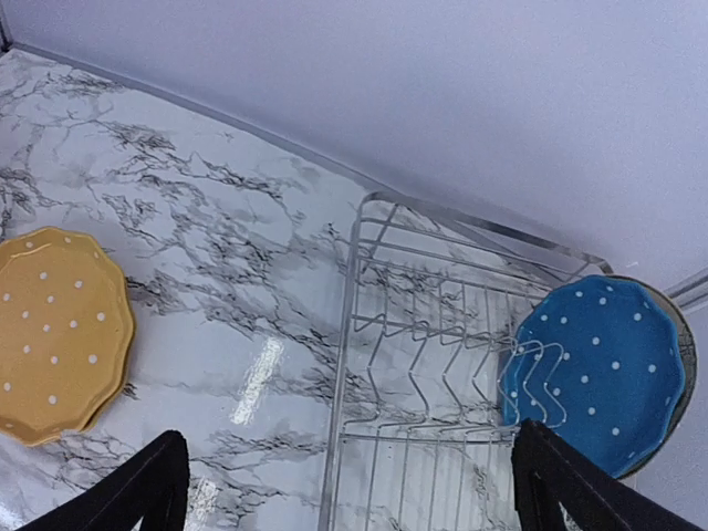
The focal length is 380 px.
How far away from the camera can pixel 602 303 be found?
0.313 meters

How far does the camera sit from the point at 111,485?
63 mm

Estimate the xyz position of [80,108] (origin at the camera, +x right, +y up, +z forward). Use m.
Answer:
(-0.349, 0.203, 0.392)

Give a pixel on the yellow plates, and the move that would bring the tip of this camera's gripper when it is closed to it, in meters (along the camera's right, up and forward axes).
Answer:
[55, 333], offset (-0.251, -0.009, 0.167)

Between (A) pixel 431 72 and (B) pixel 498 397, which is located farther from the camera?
(B) pixel 498 397

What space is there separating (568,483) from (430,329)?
0.333m

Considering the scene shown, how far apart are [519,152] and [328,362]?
0.954 ft

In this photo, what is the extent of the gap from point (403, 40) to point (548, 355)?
1.115 feet

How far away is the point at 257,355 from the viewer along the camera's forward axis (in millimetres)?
334

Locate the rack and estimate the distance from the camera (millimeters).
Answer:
[443, 366], 379 millimeters

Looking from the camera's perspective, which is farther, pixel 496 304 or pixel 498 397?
pixel 496 304

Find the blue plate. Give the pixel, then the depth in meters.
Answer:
(603, 371), 0.289 meters

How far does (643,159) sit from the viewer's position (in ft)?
0.987

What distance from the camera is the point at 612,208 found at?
0.367 m

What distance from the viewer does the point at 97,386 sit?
10.01 inches

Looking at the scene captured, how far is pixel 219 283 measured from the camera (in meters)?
0.353

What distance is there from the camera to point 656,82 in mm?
234

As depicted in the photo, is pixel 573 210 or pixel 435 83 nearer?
pixel 435 83

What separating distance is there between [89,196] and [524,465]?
441 millimetres

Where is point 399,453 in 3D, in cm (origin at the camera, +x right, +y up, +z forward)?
(5.2, -17.9, 32.9)
